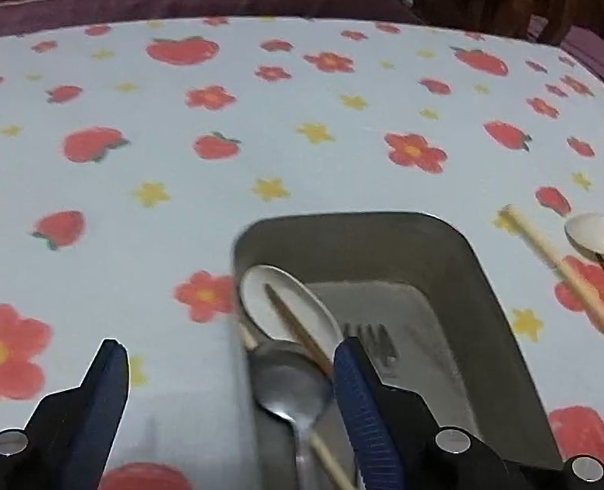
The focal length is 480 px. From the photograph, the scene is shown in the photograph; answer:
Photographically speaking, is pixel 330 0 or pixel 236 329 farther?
pixel 330 0

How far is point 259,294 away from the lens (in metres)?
0.239

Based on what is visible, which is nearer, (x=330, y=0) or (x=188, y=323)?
(x=188, y=323)

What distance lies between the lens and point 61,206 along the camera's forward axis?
0.968ft

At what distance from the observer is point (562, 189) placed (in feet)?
1.273

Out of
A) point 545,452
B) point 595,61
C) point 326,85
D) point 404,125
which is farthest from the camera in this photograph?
point 595,61

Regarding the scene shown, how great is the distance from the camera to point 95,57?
45.9 centimetres

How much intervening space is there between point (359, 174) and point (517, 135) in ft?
0.669

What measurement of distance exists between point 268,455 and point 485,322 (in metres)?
0.120

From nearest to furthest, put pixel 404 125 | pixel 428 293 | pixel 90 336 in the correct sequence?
pixel 90 336
pixel 428 293
pixel 404 125

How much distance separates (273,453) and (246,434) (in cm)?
1.6

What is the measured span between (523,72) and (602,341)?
0.436 meters

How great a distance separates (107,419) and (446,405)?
0.611 ft

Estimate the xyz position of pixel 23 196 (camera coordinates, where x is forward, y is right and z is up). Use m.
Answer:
(0.296, -0.195, 0.034)

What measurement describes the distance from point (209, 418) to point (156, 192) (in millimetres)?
167

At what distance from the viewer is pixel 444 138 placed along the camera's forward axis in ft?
1.362

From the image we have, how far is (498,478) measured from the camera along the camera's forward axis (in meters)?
0.069

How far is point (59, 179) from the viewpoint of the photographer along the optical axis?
314 millimetres

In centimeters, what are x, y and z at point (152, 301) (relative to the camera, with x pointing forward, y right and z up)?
(25.3, -8.2, -3.2)

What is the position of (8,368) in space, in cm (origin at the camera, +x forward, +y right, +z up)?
(20.8, -14.9, -6.6)

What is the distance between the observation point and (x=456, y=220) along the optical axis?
0.336m

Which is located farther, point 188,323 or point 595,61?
point 595,61

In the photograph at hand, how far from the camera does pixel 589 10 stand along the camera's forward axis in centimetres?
128.1
